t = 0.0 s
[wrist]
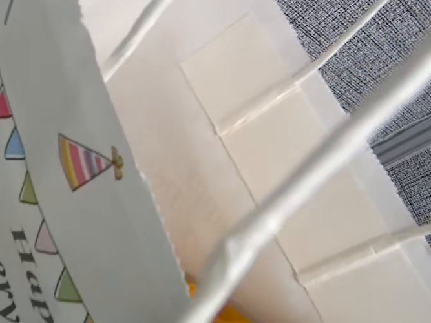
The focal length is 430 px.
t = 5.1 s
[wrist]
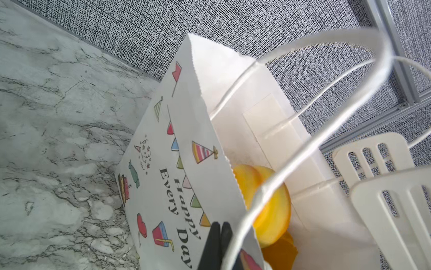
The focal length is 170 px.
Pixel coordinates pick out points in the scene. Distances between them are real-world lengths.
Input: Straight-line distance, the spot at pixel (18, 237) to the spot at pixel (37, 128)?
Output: ~13.7 centimetres
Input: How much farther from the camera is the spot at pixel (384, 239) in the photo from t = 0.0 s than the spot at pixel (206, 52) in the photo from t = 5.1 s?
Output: 5.7 centimetres
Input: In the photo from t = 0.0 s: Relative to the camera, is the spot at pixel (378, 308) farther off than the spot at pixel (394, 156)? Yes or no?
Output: No
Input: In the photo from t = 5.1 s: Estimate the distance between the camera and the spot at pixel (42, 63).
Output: ~30.9 centimetres
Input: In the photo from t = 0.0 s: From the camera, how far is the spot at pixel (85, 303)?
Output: ~10.6 centimetres
